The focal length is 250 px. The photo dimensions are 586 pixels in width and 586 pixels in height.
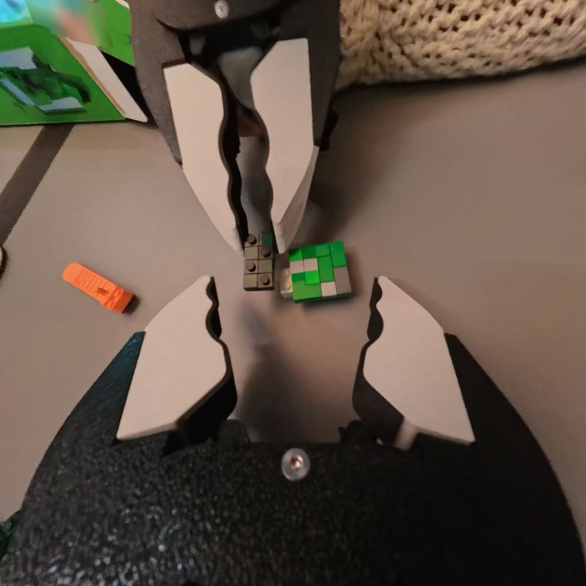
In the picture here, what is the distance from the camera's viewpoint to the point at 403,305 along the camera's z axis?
10.2 centimetres

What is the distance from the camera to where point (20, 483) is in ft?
0.486

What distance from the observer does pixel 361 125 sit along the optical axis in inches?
7.47

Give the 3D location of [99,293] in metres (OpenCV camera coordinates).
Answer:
(-0.134, 0.000, 0.171)

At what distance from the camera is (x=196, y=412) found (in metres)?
0.063

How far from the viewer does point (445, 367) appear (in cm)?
7.5

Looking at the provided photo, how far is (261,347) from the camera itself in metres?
0.148

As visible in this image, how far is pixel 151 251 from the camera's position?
19.0 cm

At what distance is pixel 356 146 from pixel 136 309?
0.653 ft

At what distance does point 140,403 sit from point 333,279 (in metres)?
0.102

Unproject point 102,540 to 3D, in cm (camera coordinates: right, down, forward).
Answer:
(-3.1, 4.0, 4.0)

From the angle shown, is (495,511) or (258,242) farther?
(258,242)

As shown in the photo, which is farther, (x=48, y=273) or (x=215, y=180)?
(x=48, y=273)

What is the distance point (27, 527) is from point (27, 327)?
8.43 inches

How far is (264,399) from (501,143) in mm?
220

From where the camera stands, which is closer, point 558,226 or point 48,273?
point 558,226

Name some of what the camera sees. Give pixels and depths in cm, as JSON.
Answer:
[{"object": "cream knitted sleeve", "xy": [460, 38], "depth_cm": 15.6}, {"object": "grey tabletop", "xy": [444, 190], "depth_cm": 15.8}, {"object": "green cardboard set box", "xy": [57, 85], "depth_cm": 22.9}, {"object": "small white stud brick", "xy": [286, 282], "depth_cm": 14.5}]

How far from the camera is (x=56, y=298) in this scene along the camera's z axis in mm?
192
